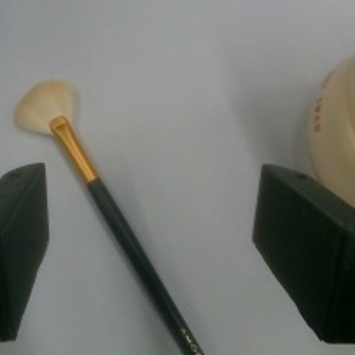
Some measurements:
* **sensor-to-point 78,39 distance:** 19.6 cm.
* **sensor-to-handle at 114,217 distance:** 16.5 cm.
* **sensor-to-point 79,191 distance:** 17.1 cm.
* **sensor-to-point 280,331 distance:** 17.4 cm.
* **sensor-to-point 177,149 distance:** 19.0 cm.
